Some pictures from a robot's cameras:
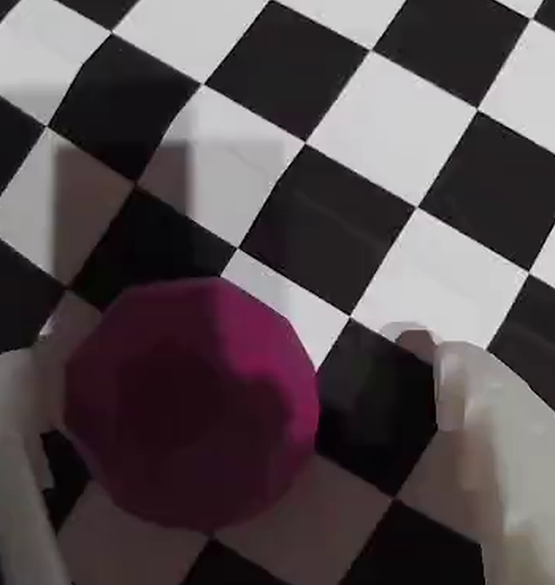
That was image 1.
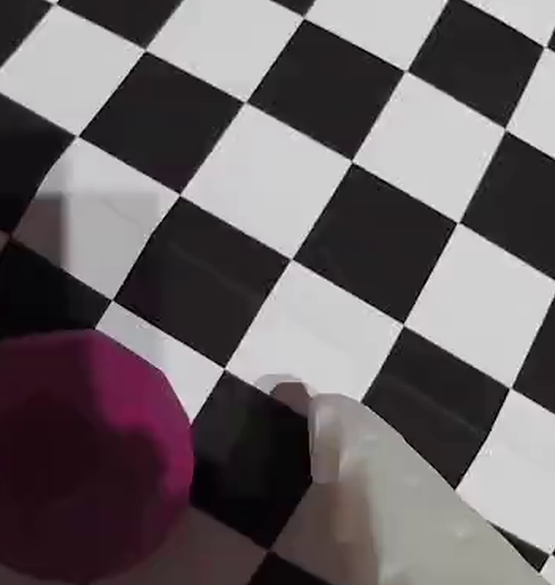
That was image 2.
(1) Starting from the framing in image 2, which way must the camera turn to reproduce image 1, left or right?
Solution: left
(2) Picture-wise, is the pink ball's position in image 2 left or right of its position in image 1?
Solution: left
